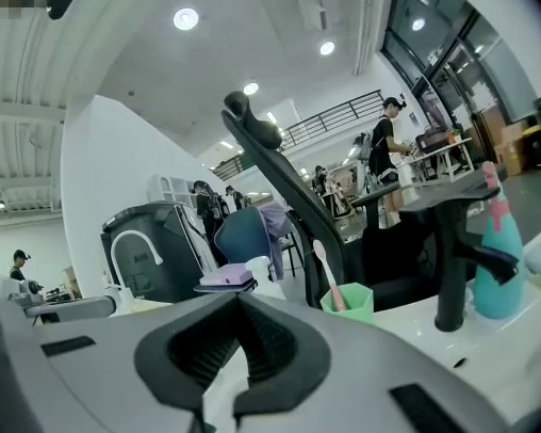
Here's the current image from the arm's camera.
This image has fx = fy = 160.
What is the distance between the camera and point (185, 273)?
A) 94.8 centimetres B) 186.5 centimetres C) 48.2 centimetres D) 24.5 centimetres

A)

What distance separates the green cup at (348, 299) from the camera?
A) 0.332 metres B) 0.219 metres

B)

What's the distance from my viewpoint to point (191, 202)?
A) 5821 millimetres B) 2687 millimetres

B)

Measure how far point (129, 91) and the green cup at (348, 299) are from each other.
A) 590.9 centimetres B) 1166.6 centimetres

A)

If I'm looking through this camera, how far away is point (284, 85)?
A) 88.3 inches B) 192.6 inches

B)

